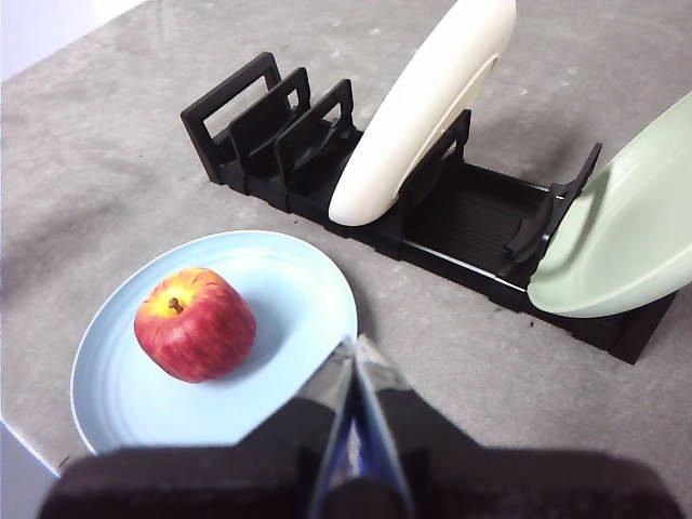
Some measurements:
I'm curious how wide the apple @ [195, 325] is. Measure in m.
Roughly 0.08 meters.
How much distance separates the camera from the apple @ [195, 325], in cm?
The apple @ [195, 325] sits about 29 centimeters away.
